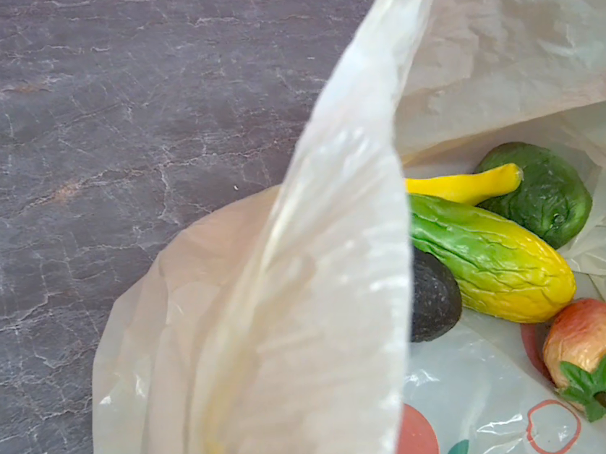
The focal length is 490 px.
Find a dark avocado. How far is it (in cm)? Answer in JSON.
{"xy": [432, 299], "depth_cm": 24.5}
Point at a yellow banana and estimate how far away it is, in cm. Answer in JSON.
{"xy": [464, 182], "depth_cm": 28.9}
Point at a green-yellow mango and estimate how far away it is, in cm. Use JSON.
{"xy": [487, 262], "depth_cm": 26.9}
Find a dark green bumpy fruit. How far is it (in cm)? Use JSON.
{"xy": [540, 194], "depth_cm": 28.6}
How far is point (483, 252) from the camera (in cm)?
26.9
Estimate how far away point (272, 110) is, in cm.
37.5
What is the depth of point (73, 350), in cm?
25.6
